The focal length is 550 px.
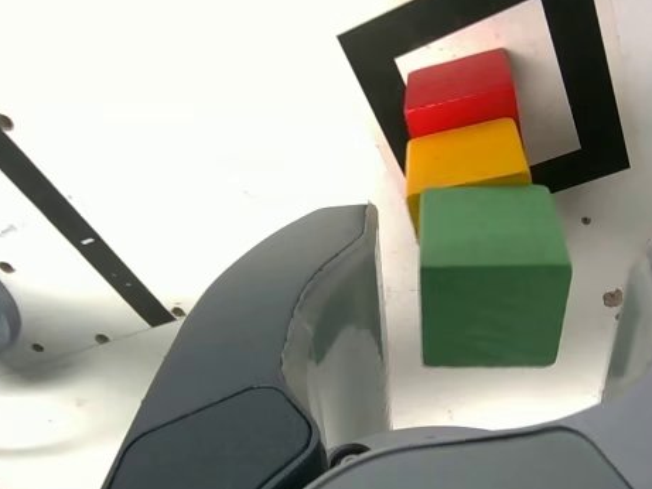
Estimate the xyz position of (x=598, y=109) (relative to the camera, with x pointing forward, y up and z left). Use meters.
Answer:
(0.229, 0.058, -0.117)

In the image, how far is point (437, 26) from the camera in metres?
0.22

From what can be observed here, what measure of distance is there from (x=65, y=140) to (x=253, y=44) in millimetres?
111

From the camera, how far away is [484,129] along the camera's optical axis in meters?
0.19

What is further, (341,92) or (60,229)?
(60,229)

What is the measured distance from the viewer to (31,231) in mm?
321

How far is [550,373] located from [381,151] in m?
0.18

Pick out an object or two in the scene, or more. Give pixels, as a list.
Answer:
- green cube [495, 277]

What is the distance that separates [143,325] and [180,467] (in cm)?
30.4

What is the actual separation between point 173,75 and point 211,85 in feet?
0.06

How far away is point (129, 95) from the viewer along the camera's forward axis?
0.859 ft

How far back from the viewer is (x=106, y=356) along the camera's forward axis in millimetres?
379

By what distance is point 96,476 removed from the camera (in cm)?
48.3

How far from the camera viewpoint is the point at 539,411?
0.35 metres

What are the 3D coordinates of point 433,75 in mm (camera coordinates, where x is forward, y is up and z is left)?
(219, 67, -43)

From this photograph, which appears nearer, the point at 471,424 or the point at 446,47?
the point at 446,47

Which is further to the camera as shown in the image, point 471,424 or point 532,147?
point 471,424

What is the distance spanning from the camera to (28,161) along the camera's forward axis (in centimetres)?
29.3
